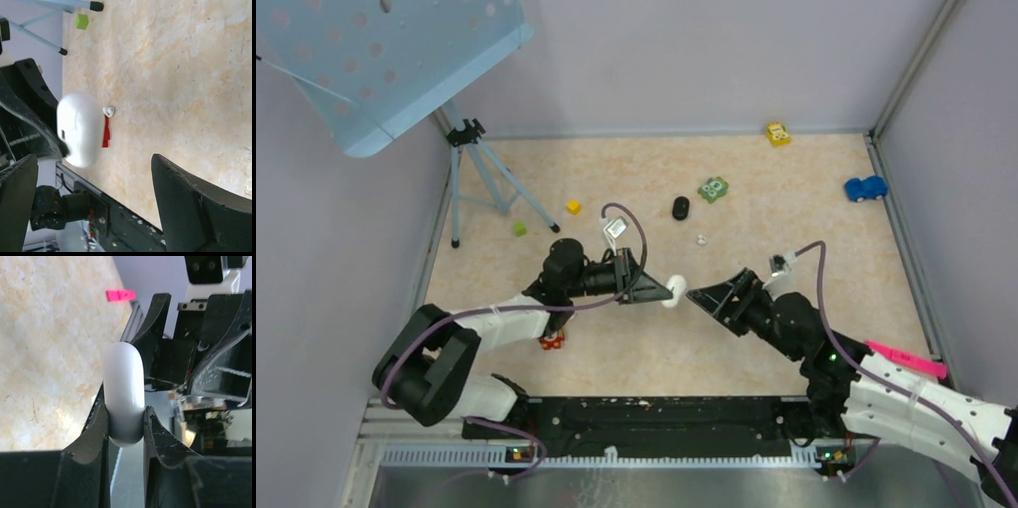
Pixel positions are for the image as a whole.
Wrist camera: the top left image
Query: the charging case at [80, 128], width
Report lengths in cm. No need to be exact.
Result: The charging case at [80, 128]: about 4 cm.
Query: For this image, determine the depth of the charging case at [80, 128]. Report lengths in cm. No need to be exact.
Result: 16 cm, roughly.
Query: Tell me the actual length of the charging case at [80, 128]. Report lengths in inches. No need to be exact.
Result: Maybe 2 in.
